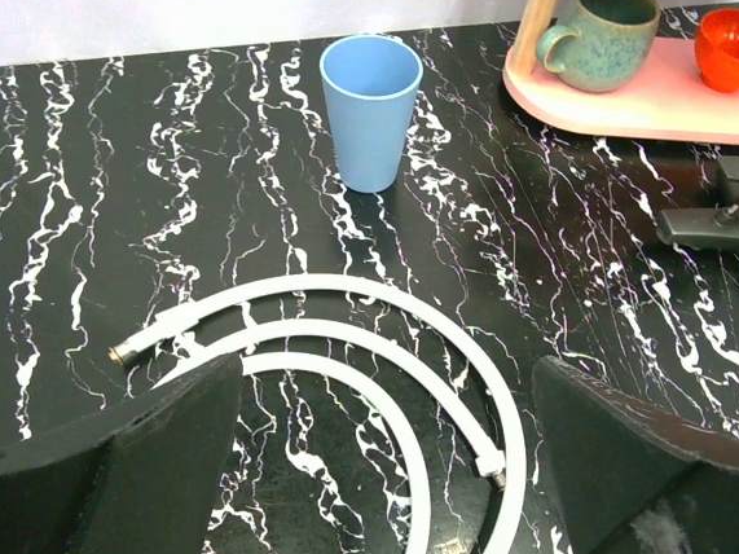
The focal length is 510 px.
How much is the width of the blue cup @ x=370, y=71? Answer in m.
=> ~0.076 meters.
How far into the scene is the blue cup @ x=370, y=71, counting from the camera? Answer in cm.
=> ~46.9 centimeters.
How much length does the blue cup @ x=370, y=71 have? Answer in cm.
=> ~13.9 centimeters.
